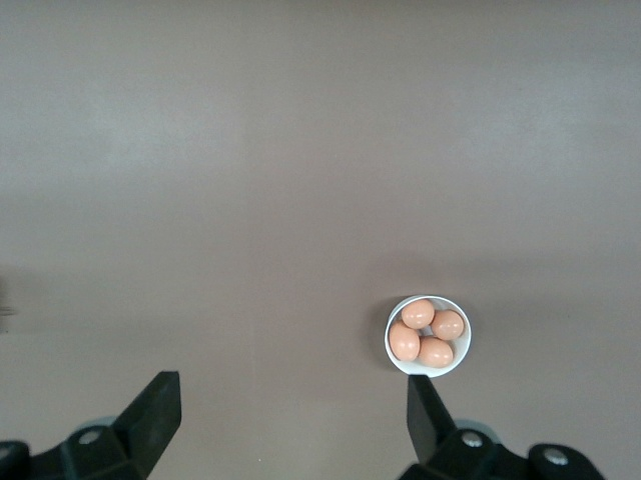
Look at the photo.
| the top egg located at (417, 314) L/R of the gripper | Right. |
| the top egg located at (417, 314) along-axis offset from the fingertips | 0.348m. |
